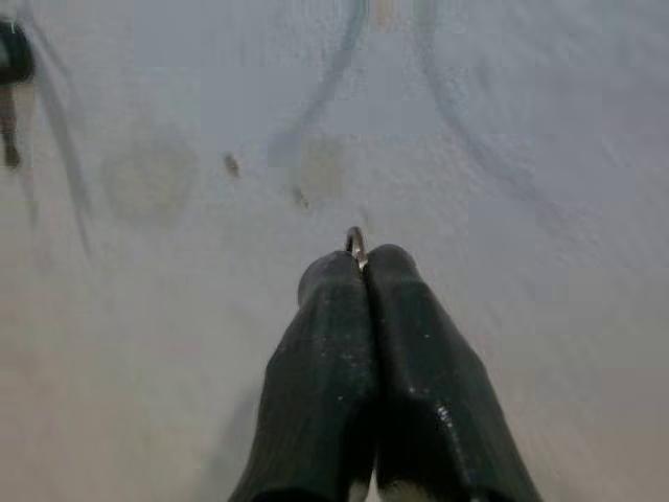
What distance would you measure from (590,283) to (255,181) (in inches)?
5.04

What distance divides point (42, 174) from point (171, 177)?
13.2cm

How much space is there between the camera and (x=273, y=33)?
0.502 feet

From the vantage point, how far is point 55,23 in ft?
0.72

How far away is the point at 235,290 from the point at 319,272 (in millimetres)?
120

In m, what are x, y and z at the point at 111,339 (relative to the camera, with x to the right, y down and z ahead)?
(-0.154, 0.070, 0.288)

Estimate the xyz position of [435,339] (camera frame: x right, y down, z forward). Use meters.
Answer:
(0.016, 0.016, 0.064)

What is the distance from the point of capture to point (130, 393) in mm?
294

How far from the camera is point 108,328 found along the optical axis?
286 millimetres

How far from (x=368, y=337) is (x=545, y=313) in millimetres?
87

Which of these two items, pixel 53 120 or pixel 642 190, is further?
pixel 53 120

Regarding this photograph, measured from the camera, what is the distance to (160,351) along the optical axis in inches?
10.09

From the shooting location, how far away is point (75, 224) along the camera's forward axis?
0.27 metres

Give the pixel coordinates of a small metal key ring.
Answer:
(358, 243)

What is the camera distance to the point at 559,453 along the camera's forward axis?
137 millimetres

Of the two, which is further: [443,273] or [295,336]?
[443,273]

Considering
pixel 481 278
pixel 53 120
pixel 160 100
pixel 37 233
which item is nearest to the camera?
pixel 481 278

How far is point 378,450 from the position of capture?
6.4cm
